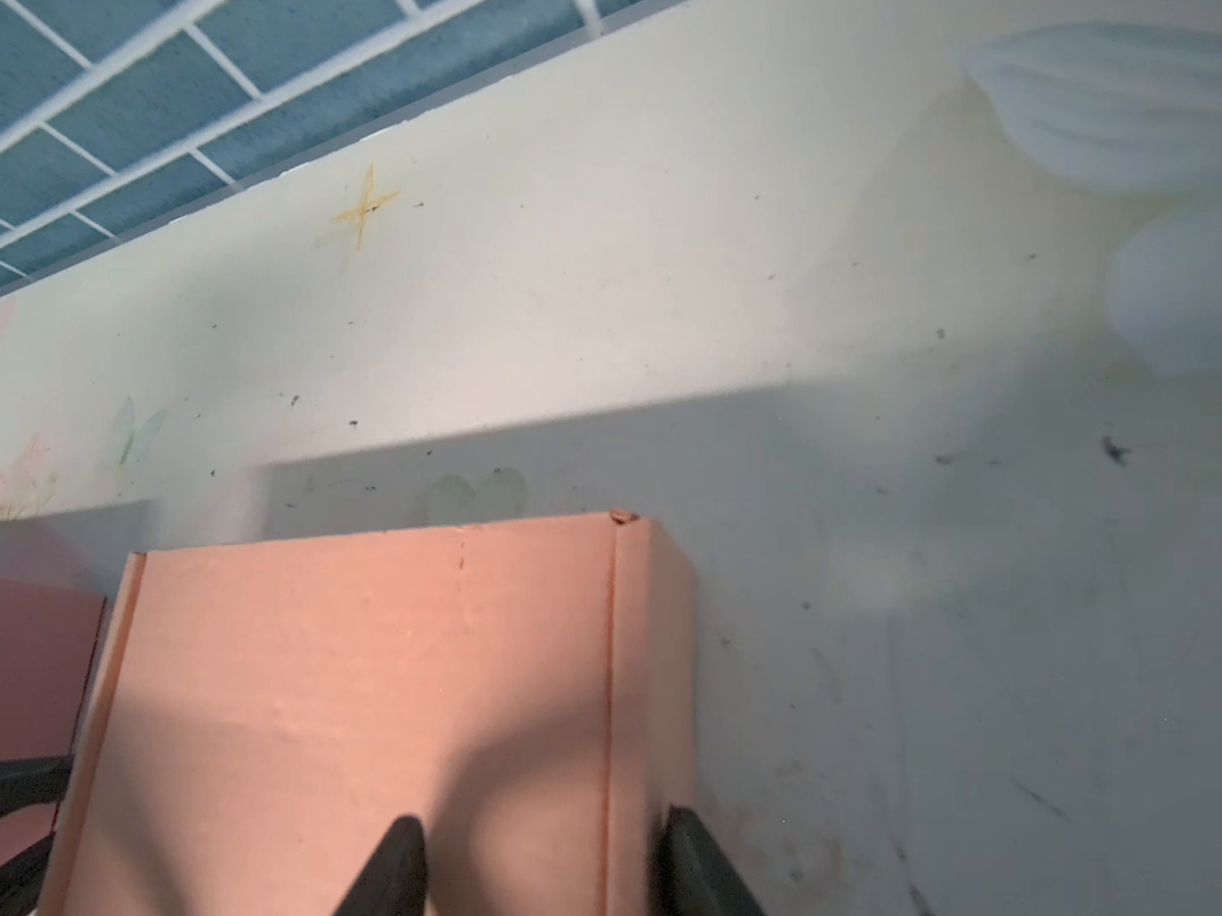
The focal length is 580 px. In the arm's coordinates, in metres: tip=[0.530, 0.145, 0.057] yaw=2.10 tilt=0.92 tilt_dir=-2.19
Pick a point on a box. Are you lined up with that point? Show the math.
Box: pixel (454, 677)
Spot straight below the gripper: (527, 845)
Error right in the picture: about -0.013 m
Error up in the picture: about 0.025 m
Picture right, in the arm's axes = (cos(yaw), sin(yaw)) = (cos(2.10), sin(2.10)) = (-0.505, 0.863)
Picture up, in the arm's axes = (-sin(yaw), cos(yaw)) = (-0.863, -0.505)
Move = error right * picture right + error up * picture up = -0.013 * (-0.505, 0.863) + 0.025 * (-0.863, -0.505) = (-0.015, -0.024) m
Goal = tip + move = (0.530, 0.145) + (-0.015, -0.024) = (0.515, 0.121) m
Distance to move = sqrt((-0.015)^2 + (-0.024)^2) = 0.028 m
Lined up (within 0.02 m)? 0.028 >= 0.02, so no
